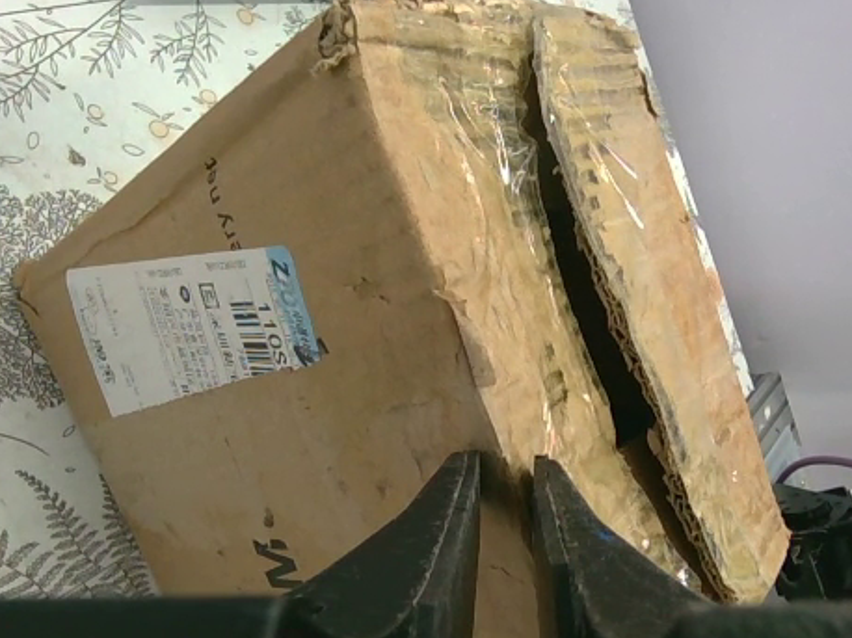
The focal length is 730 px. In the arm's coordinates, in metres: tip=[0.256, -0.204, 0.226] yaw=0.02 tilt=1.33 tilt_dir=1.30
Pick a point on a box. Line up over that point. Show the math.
Box: at (438, 181)
Spot straight below the gripper: (282, 507)
Error right in the picture ~ -0.031 m, ignoring height (the point only appears right of the landing spot because of the viewpoint)
Error up in the picture ~ 0.049 m
Picture right, in the arm's axes = (cos(yaw), sin(yaw)) = (cos(0.02), sin(0.02)) = (1.000, 0.020)
Picture up, in the arm's axes = (-sin(yaw), cos(yaw)) = (-0.020, 1.000)
Move = error right * picture right + error up * picture up = -0.031 * (1.000, 0.020) + 0.049 * (-0.020, 1.000) = (-0.032, 0.048) m
Target = tip + move = (0.256, -0.204) + (-0.032, 0.048) = (0.224, -0.156) m
Distance to move = sqrt((-0.032)**2 + 0.048**2) = 0.058 m
Lined up before the move (within 0.02 m)? 0.058 >= 0.02, so no
